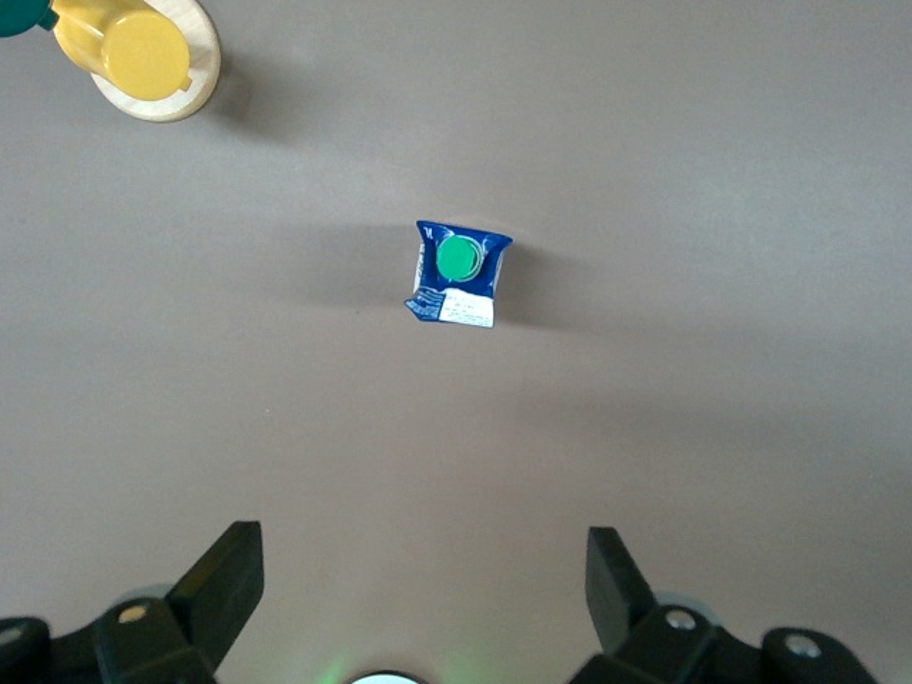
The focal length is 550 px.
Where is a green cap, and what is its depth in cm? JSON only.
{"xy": [460, 255], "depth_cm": 38.6}
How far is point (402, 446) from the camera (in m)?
0.635
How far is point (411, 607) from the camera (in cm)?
67.6
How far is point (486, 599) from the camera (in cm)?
67.1
